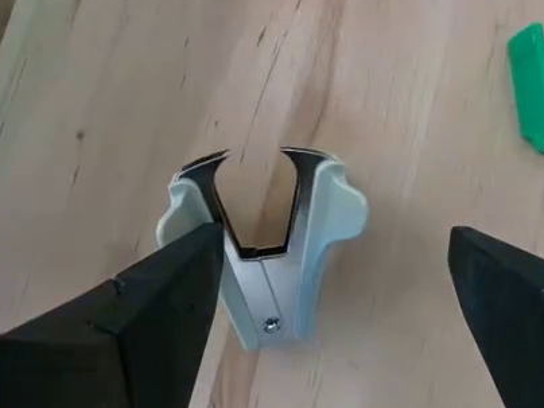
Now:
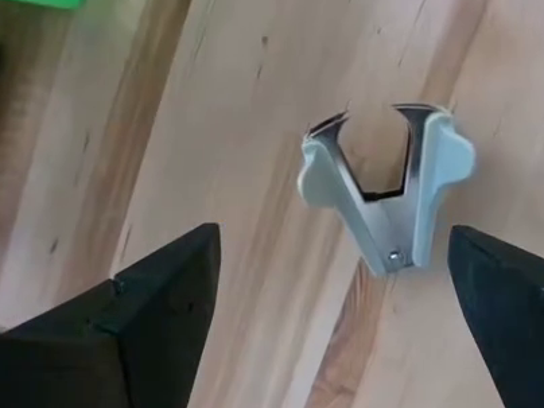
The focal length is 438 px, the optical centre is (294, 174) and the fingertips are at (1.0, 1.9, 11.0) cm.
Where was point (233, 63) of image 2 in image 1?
[42, 162]
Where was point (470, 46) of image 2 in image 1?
[316, 132]
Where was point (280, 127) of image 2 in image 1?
[105, 237]
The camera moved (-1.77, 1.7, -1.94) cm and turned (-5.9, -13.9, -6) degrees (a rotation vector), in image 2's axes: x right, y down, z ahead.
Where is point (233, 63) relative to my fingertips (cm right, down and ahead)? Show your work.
Match in image 1: (42, 162)
Lens distortion: small
Corrected for the turn = (42, 162) rotated by (5.9, 13.9, 6) degrees = (171, 101)
Parallax in x = 171 - 233 = -62 px
Pixels from centre = 171 - 294 = -123 px
Depth = (focal length · move right - pixels from centre · move ahead) / parallax = (438 · (-1.77) - (-123) · (-1.94)) / (-62) = (-775.26 - 238.62) / (-62) = -1013.88 / (-62) = 16.4 cm
Right of the camera = (x - centre x) · depth / focal length = (233 - 294) · 16.4 / 438 = -2.3 cm
Down from the camera = (y - centre y) · depth / focal length = (63 - 174) · 16.4 / 438 = -4.2 cm
Offset = (right, down, depth) - fingertips = (-2.3, -4.2, 16.4) - (1.0, 1.9, 11.0) = (-3.3, -6.1, 5.4) cm
Would the fingertips close on that exact spot? no
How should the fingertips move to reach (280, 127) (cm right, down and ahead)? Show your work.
Match in image 1: (105, 237)
Lens distortion: small
Corrected for the turn = (105, 237) rotated by (5.9, 13.9, 6) degrees = (219, 175)
Parallax in x = 219 - 280 = -61 px
Pixels from centre = 219 - 294 = -75 px
Depth = (focal length · move right - pixels from centre · move ahead) / parallax = (438 · (-1.77) - (-75) · (-1.94)) / (-61) = (-775.26 - 145.5) / (-61) = -920.76 / (-61) = 15.1 cm
Right of the camera = (x - centre x) · depth / focal length = (280 - 294) · 15.1 / 438 = -0.5 cm
Down from the camera = (y - centre y) · depth / focal length = (127 - 174) · 15.1 / 438 = -1.6 cm
Offset = (right, down, depth) - fingertips = (-0.5, -1.6, 15.1) - (1.0, 1.9, 11.0) = (-1.5, -3.5, 4.1) cm
Would the fingertips close on that exact spot? no
